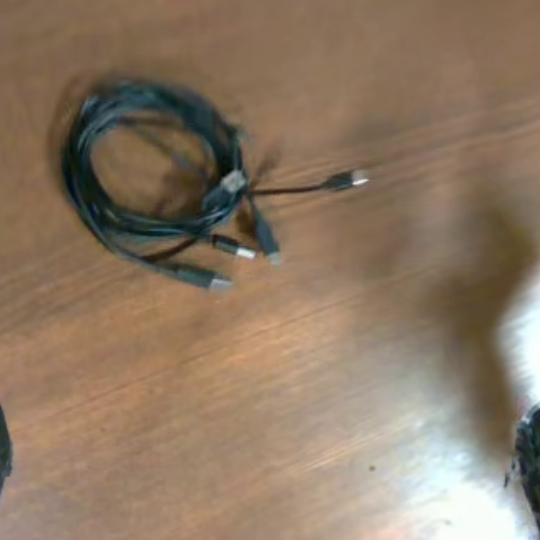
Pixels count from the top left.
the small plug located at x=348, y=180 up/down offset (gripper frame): down: 64 mm
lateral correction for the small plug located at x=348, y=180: right
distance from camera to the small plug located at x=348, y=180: 402 mm
